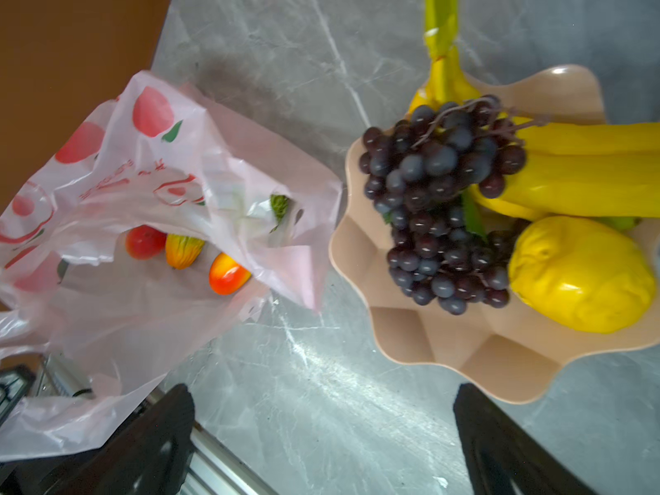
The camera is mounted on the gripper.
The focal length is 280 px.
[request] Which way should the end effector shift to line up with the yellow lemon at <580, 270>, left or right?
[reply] right
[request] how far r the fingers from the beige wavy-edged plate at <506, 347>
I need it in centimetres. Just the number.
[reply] 20.5
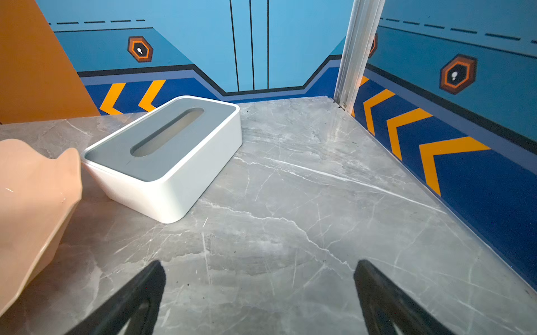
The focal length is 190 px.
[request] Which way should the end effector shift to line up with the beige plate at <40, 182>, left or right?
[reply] left
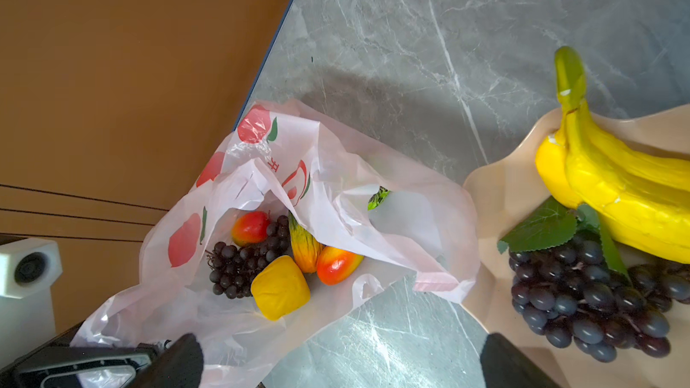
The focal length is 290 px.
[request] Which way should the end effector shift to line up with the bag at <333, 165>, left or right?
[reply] left
